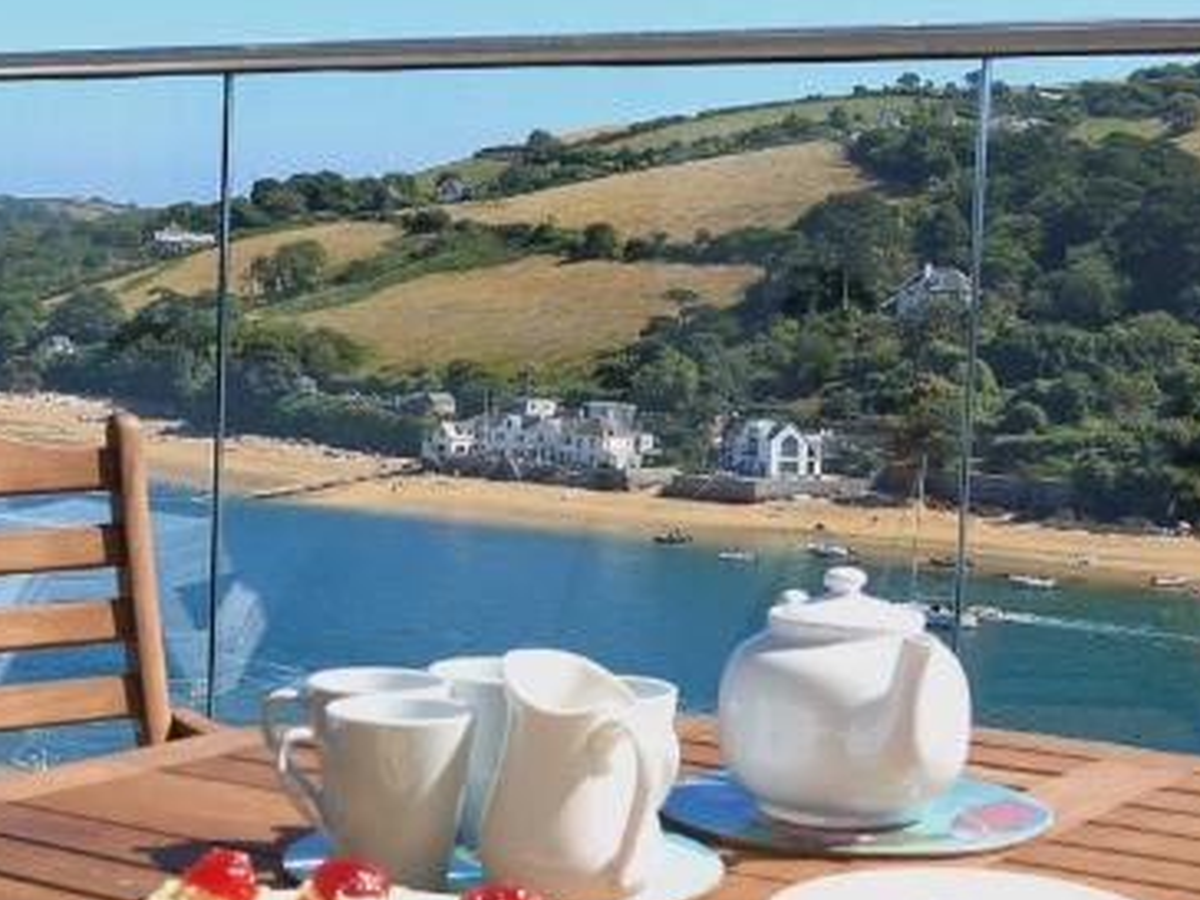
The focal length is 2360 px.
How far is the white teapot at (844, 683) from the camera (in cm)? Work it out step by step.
Opposite edges: (844, 565), (844, 830)
Actual span ≈ 16.5 cm
Span in the image = 830 − 565 = 265 px
Distance from the camera = focal length × actual span / span in the image = 2360 × 16.5 / 265 = 146.9 cm
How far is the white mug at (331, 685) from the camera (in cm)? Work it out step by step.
Opposite edges: (262, 738), (427, 668)
Actual span ≈ 11.0 cm
Span in the image = √((427 − 262)² + (738 − 668)²) = 179 px
Distance from the camera = focal length × actual span / span in the image = 2360 × 11.0 / 179 = 145.0 cm
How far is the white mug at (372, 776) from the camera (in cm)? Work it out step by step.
Opposite edges: (406, 687), (406, 887)
Actual span ≈ 11.2 cm
Span in the image = 887 − 687 = 200 px
Distance from the camera = focal length × actual span / span in the image = 2360 × 11.2 / 200 = 132.2 cm
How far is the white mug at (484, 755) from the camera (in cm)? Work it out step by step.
Opposite edges: (465, 655), (474, 847)
Actual span ≈ 11.3 cm
Span in the image = √((474 − 465)² + (847 − 655)²) = 192 px
Distance from the camera = focal length × actual span / span in the image = 2360 × 11.3 / 192 = 138.9 cm
